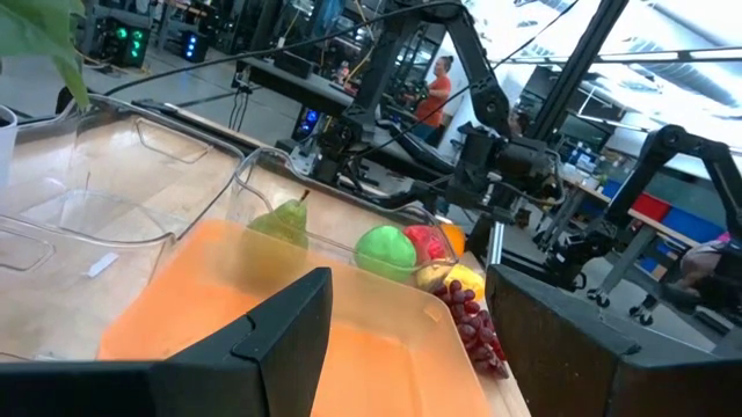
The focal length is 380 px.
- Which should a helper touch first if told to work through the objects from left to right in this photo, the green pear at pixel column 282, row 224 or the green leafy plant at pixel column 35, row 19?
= the green leafy plant
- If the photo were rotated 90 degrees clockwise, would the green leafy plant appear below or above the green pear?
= above
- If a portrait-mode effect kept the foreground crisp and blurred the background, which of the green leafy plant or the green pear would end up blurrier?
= the green pear
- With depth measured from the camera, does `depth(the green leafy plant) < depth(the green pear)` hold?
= yes
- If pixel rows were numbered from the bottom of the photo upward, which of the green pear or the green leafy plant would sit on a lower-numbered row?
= the green pear
